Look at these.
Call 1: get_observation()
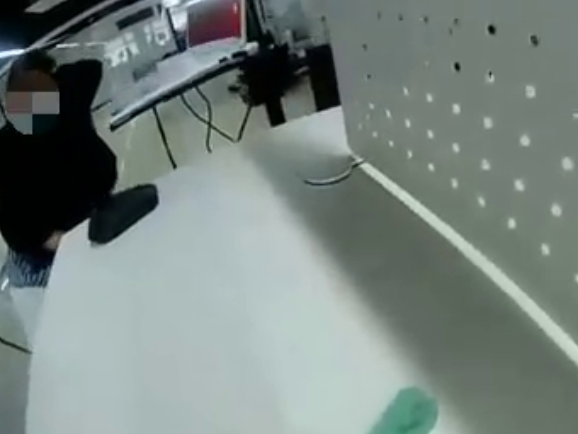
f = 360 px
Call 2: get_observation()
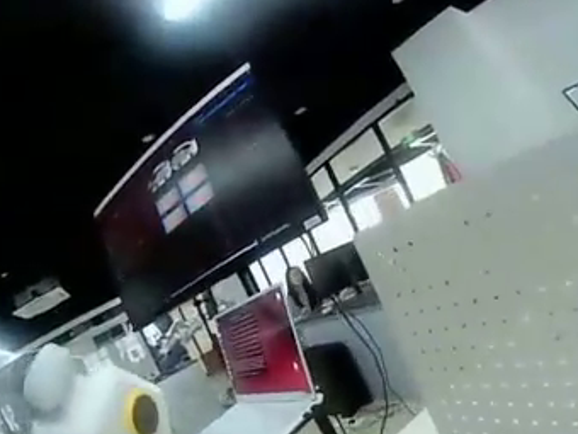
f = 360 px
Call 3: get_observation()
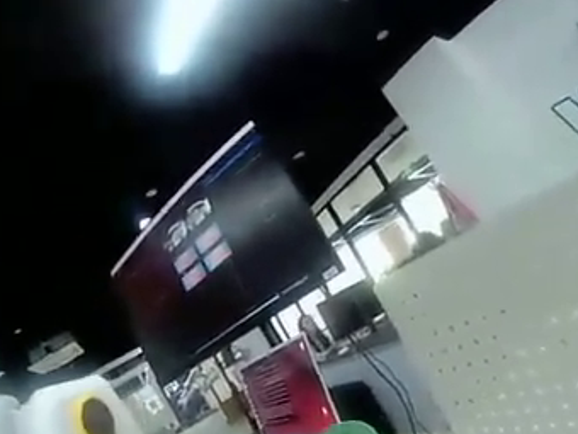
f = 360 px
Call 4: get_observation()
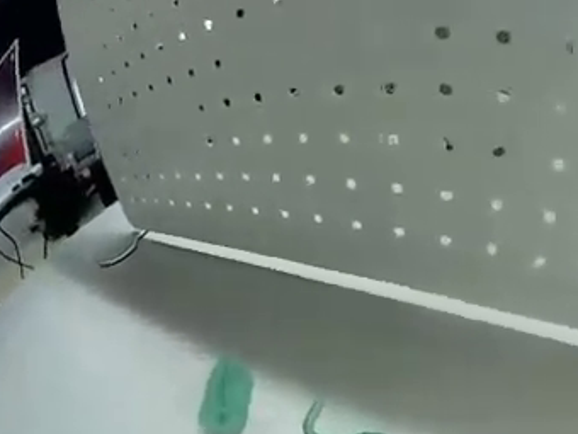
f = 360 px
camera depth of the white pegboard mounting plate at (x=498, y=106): 13cm
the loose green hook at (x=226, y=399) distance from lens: 17cm
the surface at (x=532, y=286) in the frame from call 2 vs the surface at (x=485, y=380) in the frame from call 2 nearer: The surface at (x=532, y=286) in the frame from call 2
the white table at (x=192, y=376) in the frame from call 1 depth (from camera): 21cm
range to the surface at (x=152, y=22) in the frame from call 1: 484cm
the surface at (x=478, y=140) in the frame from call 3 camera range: 249cm
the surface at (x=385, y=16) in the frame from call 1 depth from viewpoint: 21cm
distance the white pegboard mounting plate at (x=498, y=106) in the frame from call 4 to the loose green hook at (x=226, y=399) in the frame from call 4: 19cm
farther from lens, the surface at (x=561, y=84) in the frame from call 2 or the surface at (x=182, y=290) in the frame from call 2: The surface at (x=561, y=84) in the frame from call 2
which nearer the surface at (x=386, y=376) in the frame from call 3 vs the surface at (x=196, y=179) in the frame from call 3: The surface at (x=196, y=179) in the frame from call 3
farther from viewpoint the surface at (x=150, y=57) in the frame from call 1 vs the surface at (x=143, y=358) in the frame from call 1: The surface at (x=150, y=57) in the frame from call 1
